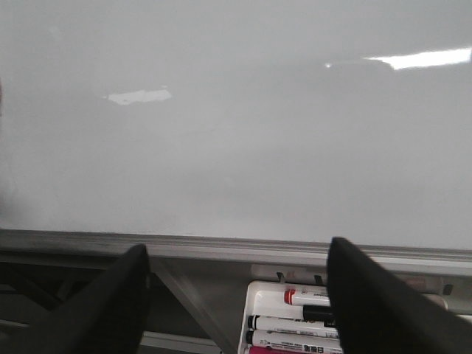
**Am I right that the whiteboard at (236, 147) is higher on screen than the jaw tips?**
Yes.

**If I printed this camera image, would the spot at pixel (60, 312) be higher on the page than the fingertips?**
No.

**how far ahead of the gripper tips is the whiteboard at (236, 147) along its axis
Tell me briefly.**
0.164 m forward.

